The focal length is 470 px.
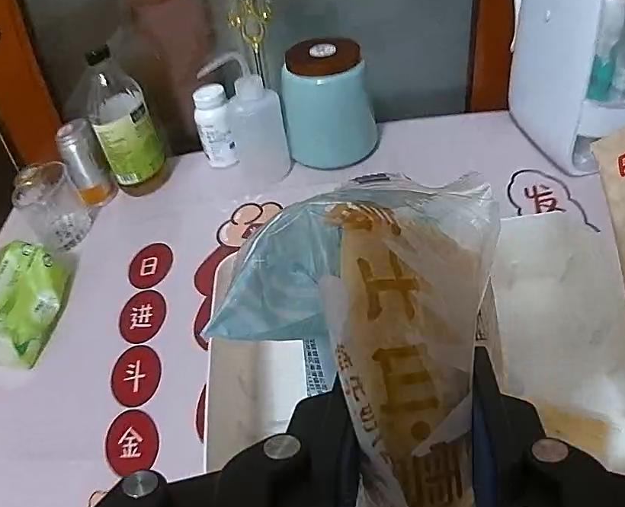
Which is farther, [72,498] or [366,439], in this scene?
[72,498]

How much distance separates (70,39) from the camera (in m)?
0.511

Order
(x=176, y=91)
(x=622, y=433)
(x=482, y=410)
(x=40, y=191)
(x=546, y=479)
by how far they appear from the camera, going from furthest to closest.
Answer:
(x=176, y=91) → (x=40, y=191) → (x=622, y=433) → (x=482, y=410) → (x=546, y=479)

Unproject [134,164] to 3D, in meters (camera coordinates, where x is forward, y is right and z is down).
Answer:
(0.538, -0.220, -0.105)

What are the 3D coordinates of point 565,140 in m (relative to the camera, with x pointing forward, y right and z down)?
(0.449, 0.272, -0.125)

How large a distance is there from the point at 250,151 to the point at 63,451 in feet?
1.217

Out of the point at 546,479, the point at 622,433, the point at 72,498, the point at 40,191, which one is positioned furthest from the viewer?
the point at 40,191

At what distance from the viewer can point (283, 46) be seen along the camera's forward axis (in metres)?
0.560

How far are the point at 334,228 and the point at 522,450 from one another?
64 millimetres

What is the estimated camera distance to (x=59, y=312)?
464 millimetres

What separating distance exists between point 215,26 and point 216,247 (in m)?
0.277

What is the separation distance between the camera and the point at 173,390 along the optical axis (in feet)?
1.265

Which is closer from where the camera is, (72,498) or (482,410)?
(482,410)

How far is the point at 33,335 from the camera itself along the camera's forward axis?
42.0cm

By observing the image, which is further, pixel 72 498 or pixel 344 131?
pixel 344 131

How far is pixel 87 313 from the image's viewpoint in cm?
45.9

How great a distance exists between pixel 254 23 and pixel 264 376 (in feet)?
1.352

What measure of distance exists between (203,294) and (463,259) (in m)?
0.370

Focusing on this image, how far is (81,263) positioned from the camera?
51.1cm

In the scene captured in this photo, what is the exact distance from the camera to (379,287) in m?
0.102

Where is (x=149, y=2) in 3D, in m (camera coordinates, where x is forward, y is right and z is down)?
(0.495, -0.216, -0.300)

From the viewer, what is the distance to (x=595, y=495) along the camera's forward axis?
5.8cm

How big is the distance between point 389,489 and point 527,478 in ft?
0.103
